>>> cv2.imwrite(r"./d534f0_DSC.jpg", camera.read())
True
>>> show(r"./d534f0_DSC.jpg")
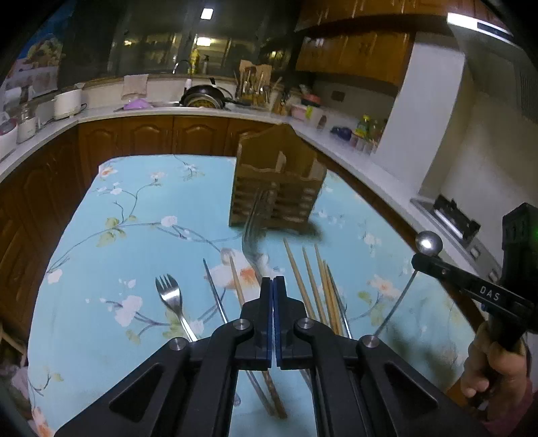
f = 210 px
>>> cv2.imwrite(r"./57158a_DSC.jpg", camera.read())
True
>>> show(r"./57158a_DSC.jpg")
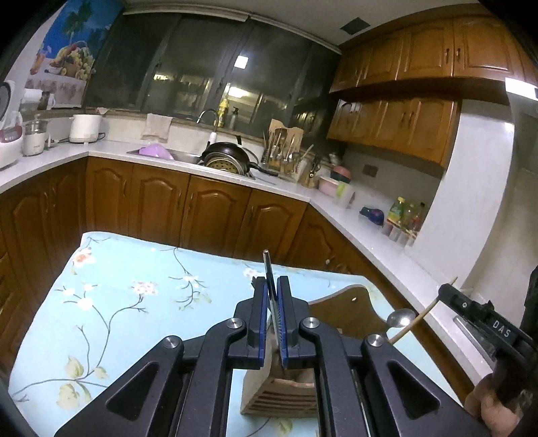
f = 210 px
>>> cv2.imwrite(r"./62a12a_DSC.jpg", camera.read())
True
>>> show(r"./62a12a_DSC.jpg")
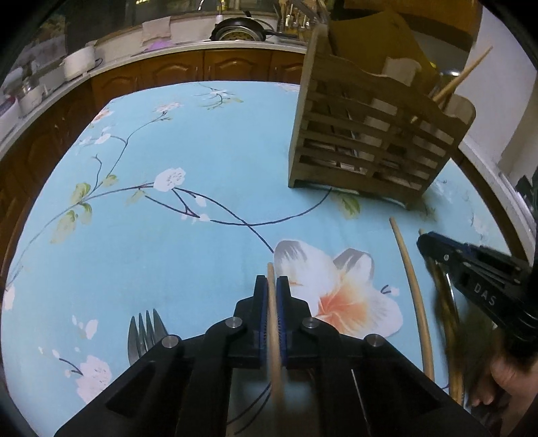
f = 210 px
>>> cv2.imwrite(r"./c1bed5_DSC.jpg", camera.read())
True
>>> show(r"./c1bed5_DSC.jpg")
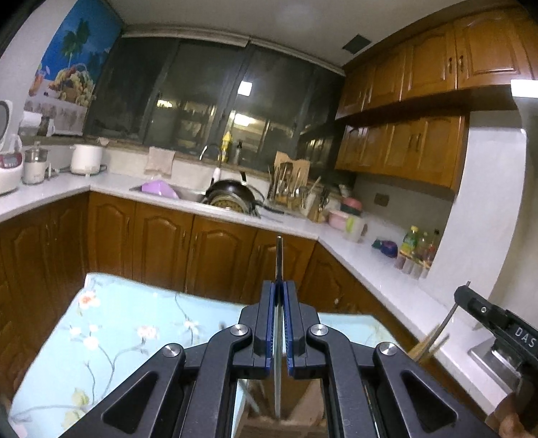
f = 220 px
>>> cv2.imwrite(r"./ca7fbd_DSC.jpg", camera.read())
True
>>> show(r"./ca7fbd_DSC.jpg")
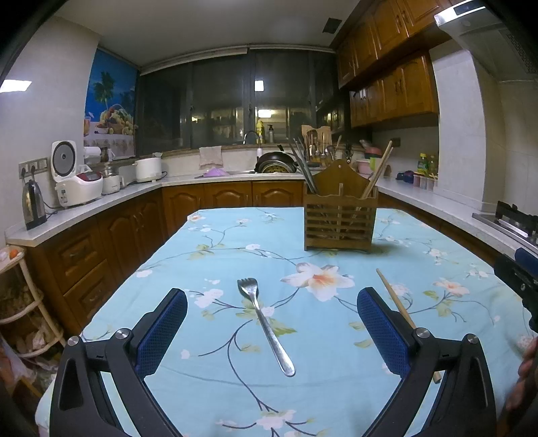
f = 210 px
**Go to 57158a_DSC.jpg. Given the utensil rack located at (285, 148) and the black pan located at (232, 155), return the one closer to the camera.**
black pan

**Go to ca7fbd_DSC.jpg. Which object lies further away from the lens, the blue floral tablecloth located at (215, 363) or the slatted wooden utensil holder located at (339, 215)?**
slatted wooden utensil holder

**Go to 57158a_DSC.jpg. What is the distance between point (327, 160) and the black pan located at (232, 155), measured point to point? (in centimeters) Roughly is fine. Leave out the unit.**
105

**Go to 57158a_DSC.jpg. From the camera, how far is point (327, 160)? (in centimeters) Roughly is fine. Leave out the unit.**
189

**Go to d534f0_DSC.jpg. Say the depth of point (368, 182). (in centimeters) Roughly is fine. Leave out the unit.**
74

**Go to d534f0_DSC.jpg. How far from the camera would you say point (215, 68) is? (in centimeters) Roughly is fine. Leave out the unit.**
139

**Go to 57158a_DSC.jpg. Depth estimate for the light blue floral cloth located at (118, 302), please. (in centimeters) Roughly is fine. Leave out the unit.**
24

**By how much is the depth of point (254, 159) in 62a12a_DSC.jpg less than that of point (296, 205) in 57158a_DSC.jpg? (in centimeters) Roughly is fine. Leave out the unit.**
100

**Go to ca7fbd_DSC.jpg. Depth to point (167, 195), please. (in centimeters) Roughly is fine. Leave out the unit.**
151

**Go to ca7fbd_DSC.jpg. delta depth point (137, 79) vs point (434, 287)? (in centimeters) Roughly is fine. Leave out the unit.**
127

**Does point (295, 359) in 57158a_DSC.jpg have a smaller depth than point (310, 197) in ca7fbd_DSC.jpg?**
yes

